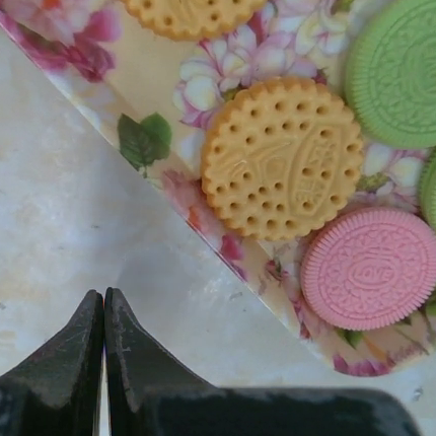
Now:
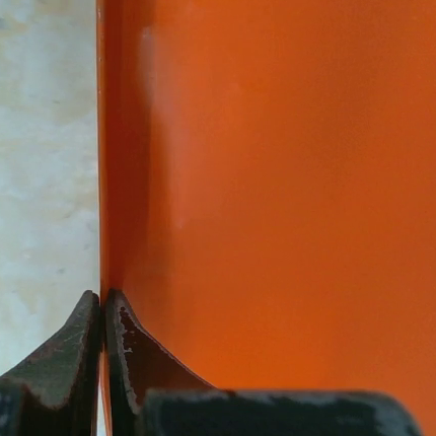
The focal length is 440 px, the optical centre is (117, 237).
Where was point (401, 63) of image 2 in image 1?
out of view
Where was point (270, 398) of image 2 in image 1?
on the gripper
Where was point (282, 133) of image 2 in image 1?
out of view
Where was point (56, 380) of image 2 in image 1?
on the gripper
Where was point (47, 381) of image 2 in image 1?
on the gripper
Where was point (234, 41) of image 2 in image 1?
out of view
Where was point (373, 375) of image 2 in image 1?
out of view
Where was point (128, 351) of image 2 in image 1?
on the gripper
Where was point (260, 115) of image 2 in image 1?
out of view
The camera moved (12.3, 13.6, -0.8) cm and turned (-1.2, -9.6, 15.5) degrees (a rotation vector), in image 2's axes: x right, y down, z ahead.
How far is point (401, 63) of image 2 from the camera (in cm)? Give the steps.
Match in image 1: out of view, so can't triangulate
Depth by eye ~ 15.1 cm
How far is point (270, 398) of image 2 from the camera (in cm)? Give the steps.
Match in image 1: it moves with the camera, so can't triangulate
Depth by eye ~ 3.3 cm
